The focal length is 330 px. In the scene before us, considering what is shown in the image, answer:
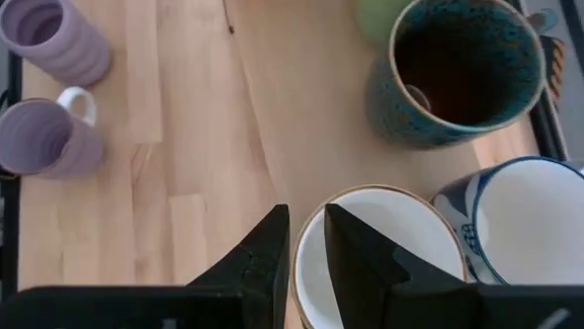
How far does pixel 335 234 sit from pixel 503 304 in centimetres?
5.4

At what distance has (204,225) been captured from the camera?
0.43 metres

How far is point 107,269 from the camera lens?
0.41 metres

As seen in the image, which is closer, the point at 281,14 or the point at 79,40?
the point at 281,14

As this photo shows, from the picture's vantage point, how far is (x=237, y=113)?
460 mm

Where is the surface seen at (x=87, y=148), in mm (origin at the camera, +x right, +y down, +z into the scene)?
(-243, -19, 375)

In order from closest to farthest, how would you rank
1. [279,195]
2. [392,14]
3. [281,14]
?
[392,14], [279,195], [281,14]

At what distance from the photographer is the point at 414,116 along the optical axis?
0.21m

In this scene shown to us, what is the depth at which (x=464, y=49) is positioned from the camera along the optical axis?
25.4cm

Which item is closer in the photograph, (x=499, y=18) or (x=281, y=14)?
(x=499, y=18)

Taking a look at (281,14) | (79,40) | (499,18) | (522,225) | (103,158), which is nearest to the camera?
(522,225)

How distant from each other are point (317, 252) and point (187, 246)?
11.62 inches

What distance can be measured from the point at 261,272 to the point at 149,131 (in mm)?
436

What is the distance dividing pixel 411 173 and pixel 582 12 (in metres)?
1.86

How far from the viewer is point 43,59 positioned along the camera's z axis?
1.212 ft

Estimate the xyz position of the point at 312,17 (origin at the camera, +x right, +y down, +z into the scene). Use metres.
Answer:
(0.020, -0.150, 0.332)

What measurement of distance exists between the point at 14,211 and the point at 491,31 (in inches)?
22.16

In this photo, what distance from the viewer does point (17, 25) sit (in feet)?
1.22

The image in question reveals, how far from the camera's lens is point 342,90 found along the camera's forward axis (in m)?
0.32

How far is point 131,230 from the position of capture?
422 mm

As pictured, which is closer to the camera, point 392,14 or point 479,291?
point 479,291

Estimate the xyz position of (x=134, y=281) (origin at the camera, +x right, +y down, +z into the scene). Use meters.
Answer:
(-0.203, 0.151, 0.411)

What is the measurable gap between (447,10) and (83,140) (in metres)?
0.38
